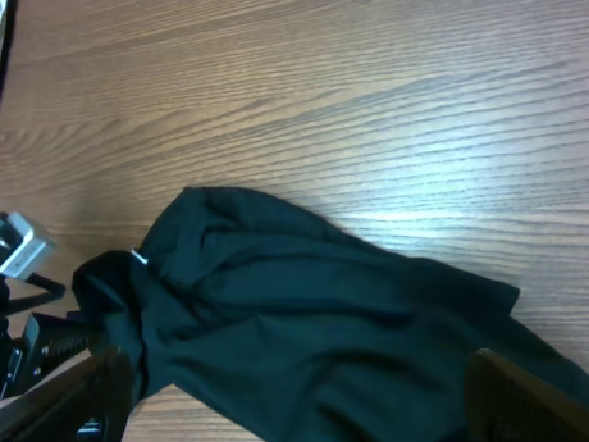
Given pixel column 281, row 349 and pixel column 163, row 78, return the one farther from the camera.
(A) pixel column 163, row 78
(B) pixel column 281, row 349
(A)
How far away does pixel column 0, row 245 sit from the point where this was shot?
(A) 317 millimeters
(B) 645 millimeters
(C) 156 millimeters
(A)
Estimate the distance between the camera and pixel column 187, row 181.
(A) 301 millimeters
(B) 448 millimeters
(B)
